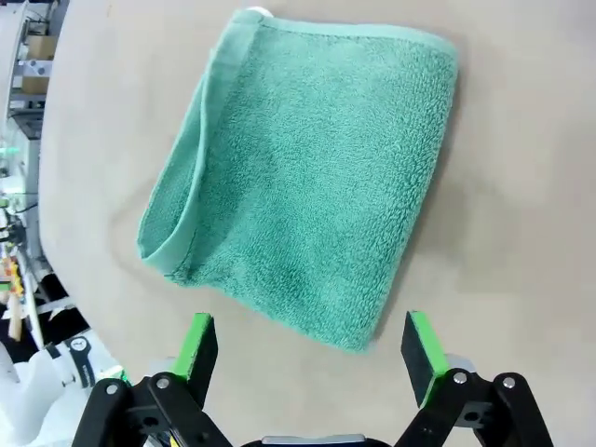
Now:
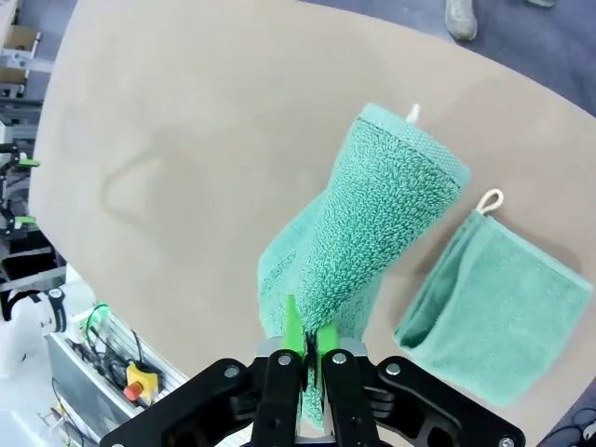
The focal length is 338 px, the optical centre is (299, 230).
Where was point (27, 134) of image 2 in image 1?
hidden
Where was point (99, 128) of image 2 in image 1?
[98, 140]
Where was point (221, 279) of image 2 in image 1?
[301, 403]
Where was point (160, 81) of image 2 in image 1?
[175, 54]
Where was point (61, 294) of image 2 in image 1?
[86, 346]
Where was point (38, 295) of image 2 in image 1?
[58, 348]
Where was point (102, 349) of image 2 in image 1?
hidden
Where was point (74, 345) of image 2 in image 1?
hidden
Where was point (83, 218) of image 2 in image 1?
[92, 266]
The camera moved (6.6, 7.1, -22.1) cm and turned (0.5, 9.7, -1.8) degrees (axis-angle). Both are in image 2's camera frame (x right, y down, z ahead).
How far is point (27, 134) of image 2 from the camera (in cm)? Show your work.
Match in image 1: hidden, so can't triangulate
Depth by eye ≈ 127.5 cm
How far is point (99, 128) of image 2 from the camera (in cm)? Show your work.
Match in image 1: (98, 140)
Lens distortion: too large to triangulate
Depth by eye ≈ 54.5 cm
